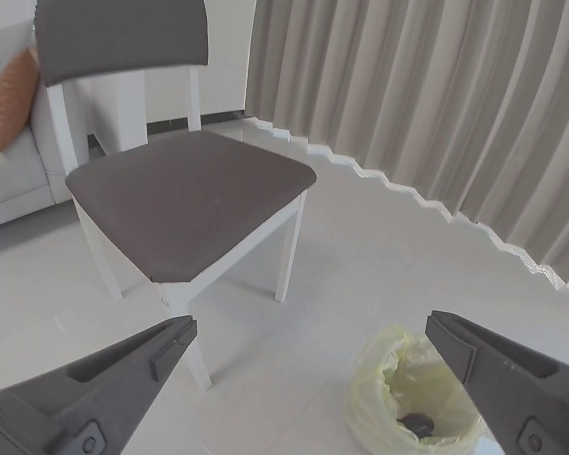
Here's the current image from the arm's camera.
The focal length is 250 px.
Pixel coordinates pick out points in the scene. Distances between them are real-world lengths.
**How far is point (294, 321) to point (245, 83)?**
approx. 198.7 centimetres

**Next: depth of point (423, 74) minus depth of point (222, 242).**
approx. 74.9 centimetres

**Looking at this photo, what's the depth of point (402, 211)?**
approx. 128.5 centimetres

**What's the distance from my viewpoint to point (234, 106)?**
approx. 201.5 centimetres

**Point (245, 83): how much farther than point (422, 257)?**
approx. 94.9 centimetres

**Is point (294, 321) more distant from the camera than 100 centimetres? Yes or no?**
no

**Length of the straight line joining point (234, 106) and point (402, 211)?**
approx. 162.8 centimetres

